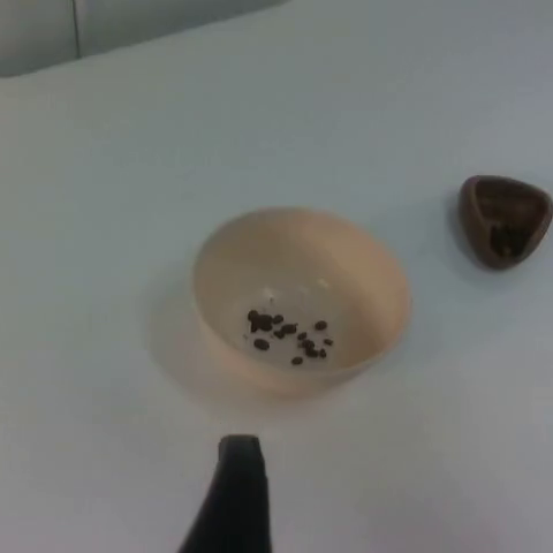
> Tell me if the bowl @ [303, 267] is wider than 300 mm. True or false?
False
